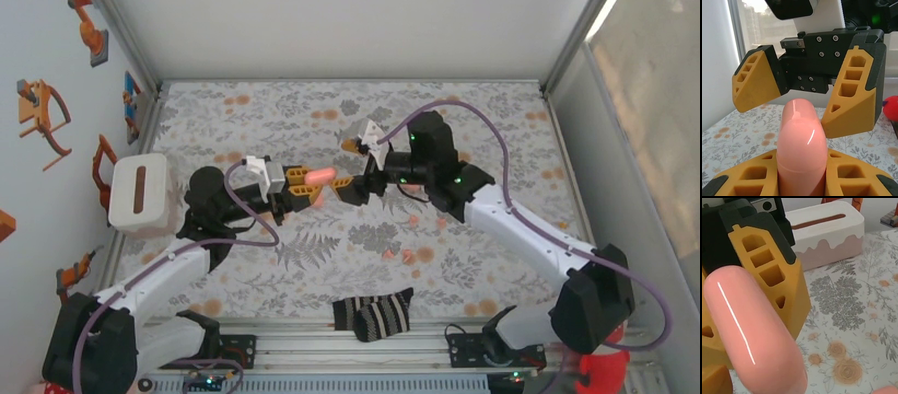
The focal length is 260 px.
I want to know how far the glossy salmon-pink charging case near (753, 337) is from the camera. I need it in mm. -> 88 mm
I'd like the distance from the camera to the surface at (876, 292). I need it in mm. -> 506 mm
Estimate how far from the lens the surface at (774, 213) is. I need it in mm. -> 178 mm
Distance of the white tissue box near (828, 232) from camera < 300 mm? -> nope
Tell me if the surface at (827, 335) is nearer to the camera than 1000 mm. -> yep
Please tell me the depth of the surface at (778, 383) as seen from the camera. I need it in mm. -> 86 mm
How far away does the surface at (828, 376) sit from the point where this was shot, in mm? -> 396 mm
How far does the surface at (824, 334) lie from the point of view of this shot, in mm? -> 453 mm
